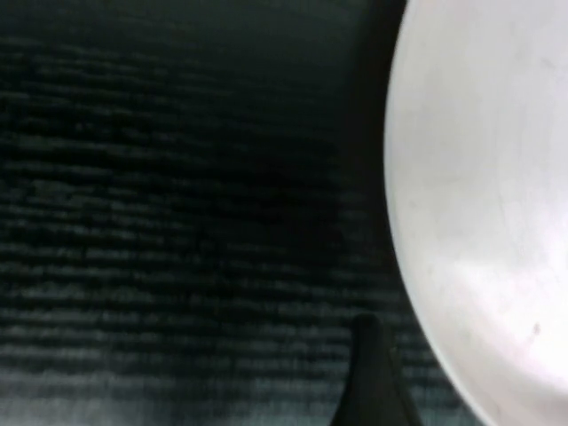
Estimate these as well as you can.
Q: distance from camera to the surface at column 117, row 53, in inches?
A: It's roughly 5.3 inches from the lens.
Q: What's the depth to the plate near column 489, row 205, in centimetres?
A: Depth: 16.1 centimetres.
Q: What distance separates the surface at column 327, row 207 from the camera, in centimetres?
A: Roughly 14.7 centimetres from the viewpoint.
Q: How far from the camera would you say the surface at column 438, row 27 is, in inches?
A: The camera is 6.0 inches from the surface at column 438, row 27.
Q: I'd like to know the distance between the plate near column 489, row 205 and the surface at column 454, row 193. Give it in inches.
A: They're about 0.5 inches apart.
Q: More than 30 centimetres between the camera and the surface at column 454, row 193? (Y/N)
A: N
